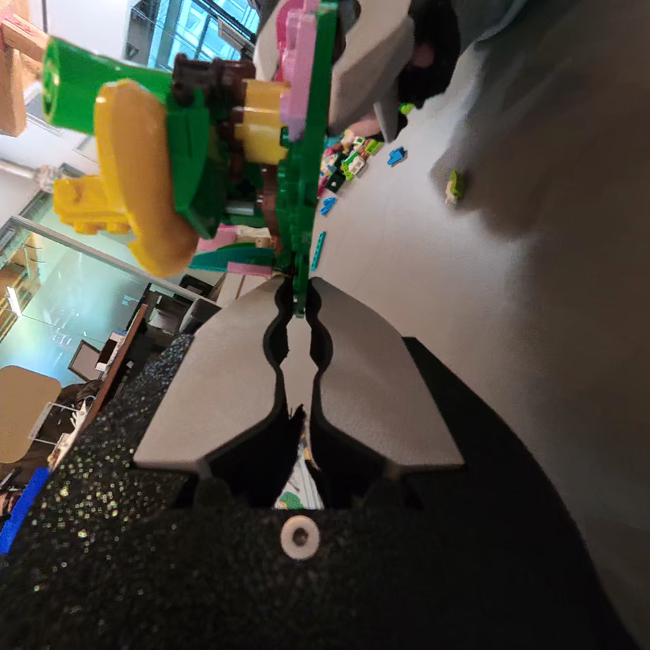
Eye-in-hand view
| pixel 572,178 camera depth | 15 centimetres |
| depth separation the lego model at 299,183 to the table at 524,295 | 6 centimetres |
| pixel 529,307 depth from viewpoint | 14 centimetres |
